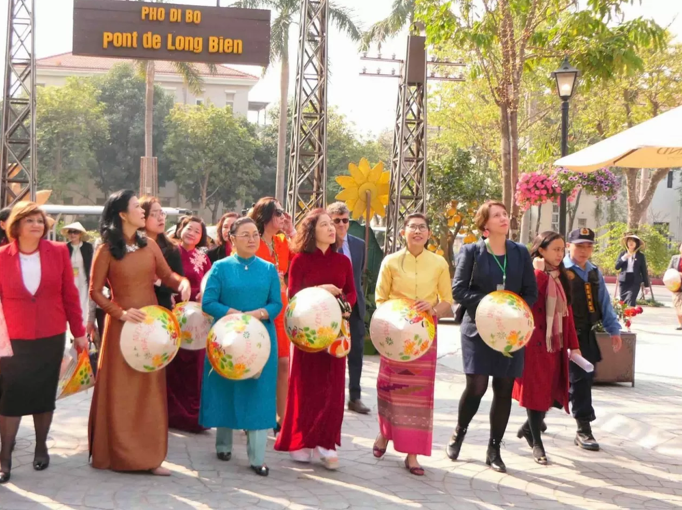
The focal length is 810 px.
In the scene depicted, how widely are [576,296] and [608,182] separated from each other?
227 inches

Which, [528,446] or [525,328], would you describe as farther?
[528,446]

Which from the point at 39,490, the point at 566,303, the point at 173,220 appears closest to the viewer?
the point at 39,490

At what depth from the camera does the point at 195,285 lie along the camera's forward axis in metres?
6.94

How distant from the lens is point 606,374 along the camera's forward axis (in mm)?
8763

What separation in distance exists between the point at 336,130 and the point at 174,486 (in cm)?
4974

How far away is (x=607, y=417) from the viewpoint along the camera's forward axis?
722 cm

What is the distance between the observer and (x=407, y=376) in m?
5.40

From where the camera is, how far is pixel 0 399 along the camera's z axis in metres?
5.14

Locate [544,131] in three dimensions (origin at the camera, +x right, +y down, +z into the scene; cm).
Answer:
(839, -507, 3333)

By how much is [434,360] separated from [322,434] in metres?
0.90

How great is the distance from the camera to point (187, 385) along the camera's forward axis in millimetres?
6591

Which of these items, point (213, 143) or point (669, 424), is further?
point (213, 143)

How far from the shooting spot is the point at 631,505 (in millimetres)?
4893

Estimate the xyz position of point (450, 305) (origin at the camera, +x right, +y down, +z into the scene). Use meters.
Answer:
(0.74, 0.34, 5.46)

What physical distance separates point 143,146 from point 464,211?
130ft

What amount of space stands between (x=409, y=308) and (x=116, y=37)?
27.3 ft

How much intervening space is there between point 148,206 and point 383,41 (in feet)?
85.6

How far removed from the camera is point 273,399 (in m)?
5.34

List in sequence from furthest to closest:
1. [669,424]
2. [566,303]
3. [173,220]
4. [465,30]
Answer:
[173,220] > [465,30] > [669,424] > [566,303]

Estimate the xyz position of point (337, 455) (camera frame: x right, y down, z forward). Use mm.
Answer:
(-26, 1396, 5649)

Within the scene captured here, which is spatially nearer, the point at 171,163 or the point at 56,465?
the point at 56,465

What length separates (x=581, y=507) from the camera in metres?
4.83
